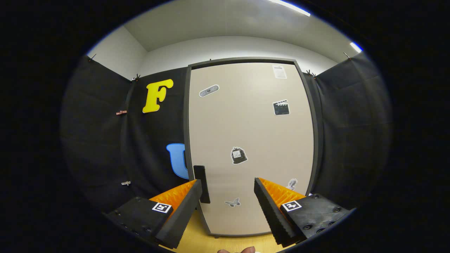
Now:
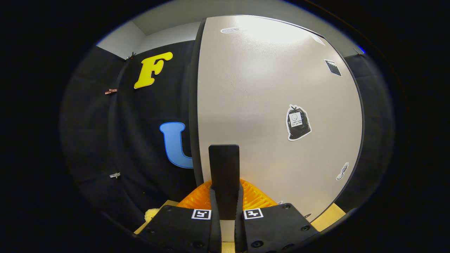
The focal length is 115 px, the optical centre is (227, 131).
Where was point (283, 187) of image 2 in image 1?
[240, 192]
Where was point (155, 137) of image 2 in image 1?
[163, 154]
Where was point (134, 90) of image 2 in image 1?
[143, 113]
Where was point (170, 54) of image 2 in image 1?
[171, 81]
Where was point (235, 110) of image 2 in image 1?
[208, 149]
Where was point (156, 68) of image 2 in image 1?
[160, 95]
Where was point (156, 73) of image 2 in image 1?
[160, 100]
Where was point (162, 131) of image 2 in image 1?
[169, 150]
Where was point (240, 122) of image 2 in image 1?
[210, 155]
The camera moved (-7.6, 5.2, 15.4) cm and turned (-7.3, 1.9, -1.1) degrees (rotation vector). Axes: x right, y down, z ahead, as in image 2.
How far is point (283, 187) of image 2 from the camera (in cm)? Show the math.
In image 1: (240, 192)
Lens distortion: too large to triangulate
Estimated depth ≈ 16.3 cm
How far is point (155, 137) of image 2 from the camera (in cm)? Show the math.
In image 1: (163, 154)
Lens distortion: too large to triangulate
Estimated depth ≈ 56.7 cm
